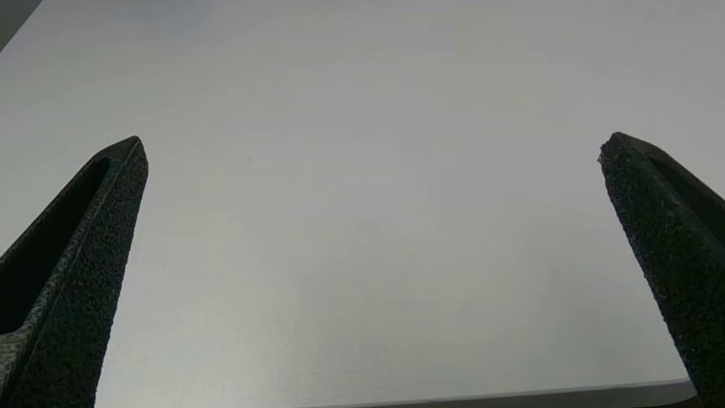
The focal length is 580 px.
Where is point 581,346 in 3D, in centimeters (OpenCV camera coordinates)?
(8.3, 5.4, 22.8)

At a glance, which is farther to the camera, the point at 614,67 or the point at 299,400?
the point at 614,67

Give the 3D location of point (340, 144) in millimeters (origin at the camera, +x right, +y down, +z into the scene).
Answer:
(-13, -33, 323)

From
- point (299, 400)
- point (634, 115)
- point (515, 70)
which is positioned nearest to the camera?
point (299, 400)

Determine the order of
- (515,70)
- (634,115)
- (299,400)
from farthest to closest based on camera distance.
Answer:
1. (515,70)
2. (634,115)
3. (299,400)

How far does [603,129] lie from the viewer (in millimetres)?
313

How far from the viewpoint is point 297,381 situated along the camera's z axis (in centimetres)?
22.8

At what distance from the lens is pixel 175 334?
0.25 meters

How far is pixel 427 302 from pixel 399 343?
23 mm

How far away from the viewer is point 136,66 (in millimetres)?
405

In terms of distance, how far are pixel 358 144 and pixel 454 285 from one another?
0.11 meters

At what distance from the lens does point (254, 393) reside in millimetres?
226

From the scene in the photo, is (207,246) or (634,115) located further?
(634,115)

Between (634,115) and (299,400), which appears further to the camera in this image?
(634,115)

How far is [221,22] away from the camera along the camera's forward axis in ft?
1.44

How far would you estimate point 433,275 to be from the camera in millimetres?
257

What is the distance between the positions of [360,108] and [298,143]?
4.6 cm

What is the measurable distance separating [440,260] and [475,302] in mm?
26

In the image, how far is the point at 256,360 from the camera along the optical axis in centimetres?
23.6

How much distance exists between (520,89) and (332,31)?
5.75 inches

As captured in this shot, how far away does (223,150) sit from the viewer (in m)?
0.33

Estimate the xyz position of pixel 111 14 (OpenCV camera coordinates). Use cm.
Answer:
(-21.2, -16.0, 46.9)

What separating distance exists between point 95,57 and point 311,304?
0.29m
